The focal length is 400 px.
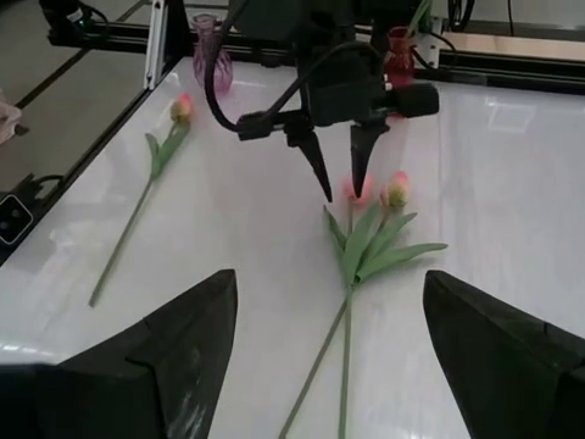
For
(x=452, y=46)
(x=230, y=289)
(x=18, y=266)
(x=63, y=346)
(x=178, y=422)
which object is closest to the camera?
(x=178, y=422)

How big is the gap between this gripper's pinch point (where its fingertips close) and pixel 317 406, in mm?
250

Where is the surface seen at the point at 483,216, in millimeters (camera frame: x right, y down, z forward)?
(217, -3, 444)

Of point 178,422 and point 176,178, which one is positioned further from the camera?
point 176,178

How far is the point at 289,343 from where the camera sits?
35.6 cm

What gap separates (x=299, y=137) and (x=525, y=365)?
0.316 metres

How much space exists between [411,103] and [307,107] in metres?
0.096

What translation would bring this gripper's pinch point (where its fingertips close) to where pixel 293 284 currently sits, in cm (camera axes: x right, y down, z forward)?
(-1.1, 4.7, 28.8)

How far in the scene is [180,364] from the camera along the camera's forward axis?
2.67 inches

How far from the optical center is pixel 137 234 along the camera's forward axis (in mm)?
447

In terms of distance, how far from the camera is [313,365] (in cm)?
34.1

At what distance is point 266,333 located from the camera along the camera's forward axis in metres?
0.364

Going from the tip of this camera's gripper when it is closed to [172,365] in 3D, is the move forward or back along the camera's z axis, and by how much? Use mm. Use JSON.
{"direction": "back", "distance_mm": 45}

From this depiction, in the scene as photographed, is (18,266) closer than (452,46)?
Yes

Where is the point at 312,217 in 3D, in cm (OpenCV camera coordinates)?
(2.3, -0.2, 45.4)

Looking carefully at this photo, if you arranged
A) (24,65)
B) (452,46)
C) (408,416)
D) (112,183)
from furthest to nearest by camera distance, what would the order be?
1. (24,65)
2. (452,46)
3. (112,183)
4. (408,416)

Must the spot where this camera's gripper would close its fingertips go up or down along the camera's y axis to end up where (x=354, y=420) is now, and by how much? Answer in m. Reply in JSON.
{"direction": "down", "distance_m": 0.141}

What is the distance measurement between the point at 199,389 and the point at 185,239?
1.238ft

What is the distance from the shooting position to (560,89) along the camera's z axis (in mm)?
593

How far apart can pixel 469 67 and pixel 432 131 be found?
173mm

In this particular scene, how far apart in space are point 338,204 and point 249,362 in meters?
0.208

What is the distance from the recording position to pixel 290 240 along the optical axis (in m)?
0.434

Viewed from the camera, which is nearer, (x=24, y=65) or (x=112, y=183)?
(x=112, y=183)

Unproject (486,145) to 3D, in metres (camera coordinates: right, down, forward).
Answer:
(0.262, -0.099, 0.524)

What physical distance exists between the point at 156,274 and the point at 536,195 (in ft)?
1.453

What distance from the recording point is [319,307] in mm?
378

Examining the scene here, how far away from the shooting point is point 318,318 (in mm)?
371
